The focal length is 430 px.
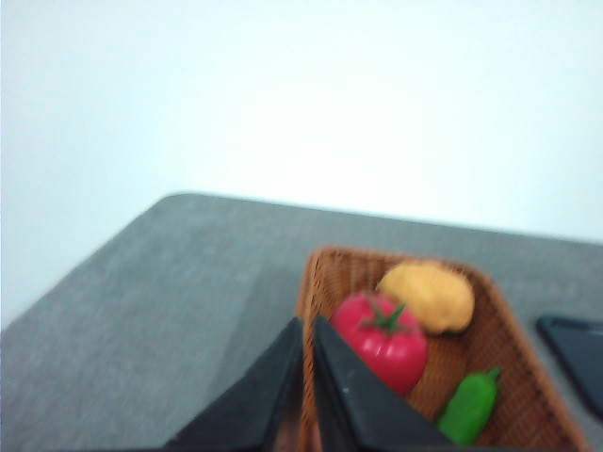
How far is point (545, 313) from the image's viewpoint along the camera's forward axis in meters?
0.53

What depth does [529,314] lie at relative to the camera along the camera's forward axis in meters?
0.52

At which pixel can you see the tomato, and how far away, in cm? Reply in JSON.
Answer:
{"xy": [382, 340], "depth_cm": 32.2}

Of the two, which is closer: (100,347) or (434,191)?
(100,347)

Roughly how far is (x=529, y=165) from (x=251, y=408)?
0.76 meters

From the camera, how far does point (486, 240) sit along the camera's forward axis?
72.8 cm

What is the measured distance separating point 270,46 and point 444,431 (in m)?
0.58

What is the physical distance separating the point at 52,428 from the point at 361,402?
31.9 cm

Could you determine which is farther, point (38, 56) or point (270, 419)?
point (38, 56)

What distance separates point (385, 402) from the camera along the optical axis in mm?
78

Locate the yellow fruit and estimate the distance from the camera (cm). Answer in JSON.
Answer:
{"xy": [429, 297], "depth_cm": 41.4}

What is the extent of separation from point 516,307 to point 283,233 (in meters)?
0.34

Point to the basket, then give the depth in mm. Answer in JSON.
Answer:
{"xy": [325, 283], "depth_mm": 458}

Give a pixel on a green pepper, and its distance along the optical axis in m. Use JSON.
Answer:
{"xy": [468, 408], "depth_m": 0.315}

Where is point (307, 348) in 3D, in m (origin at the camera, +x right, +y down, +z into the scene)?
(-0.001, 0.095, 0.332)

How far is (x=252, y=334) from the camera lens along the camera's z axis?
0.43 metres

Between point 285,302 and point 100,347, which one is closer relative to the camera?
point 100,347

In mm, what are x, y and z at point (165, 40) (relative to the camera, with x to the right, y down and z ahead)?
(-222, -289, 667)

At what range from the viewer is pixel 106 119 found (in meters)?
0.72

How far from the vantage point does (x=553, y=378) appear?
1.374 ft

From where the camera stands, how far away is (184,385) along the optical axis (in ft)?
1.17
